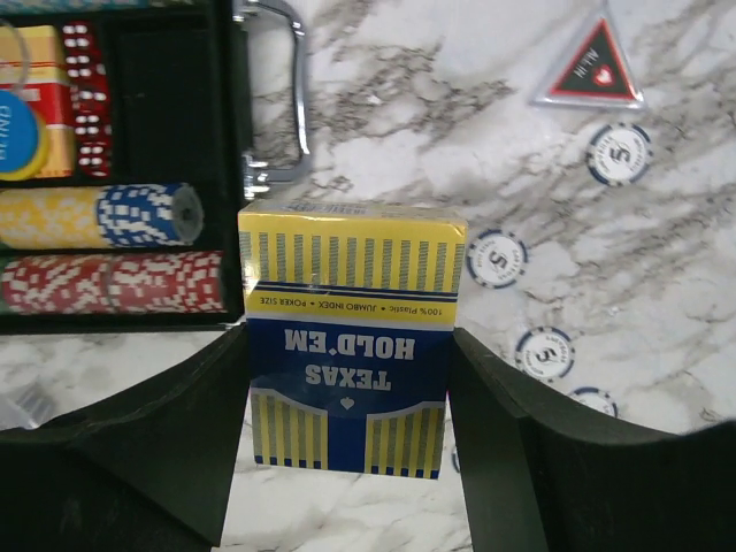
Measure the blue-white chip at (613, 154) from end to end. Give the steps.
Real span ~ 4.2 cm
Edges: (587, 154), (652, 154)
Apparent span = 652 - 587 = 65 px
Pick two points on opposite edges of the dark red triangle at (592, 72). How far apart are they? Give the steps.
Real span ~ 4.1 cm
Edges: (592, 97), (594, 28)
Apparent span = sqrt((594 - 592)**2 + (97 - 28)**2) = 69 px
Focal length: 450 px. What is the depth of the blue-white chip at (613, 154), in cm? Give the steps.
Depth = focal length * real span / apparent span = 450 * 4.2 / 65 = 29.1 cm
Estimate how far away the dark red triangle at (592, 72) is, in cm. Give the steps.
Depth = focal length * real span / apparent span = 450 * 4.1 / 69 = 26.7 cm
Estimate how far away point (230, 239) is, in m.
0.27
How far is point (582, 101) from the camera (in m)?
0.29
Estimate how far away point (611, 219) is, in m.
0.30
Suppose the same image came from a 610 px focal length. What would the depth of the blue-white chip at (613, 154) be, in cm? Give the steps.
Depth = focal length * real span / apparent span = 610 * 4.2 / 65 = 39.4 cm
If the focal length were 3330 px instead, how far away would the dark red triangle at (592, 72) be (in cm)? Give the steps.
Depth = focal length * real span / apparent span = 3330 * 4.1 / 69 = 197.9 cm
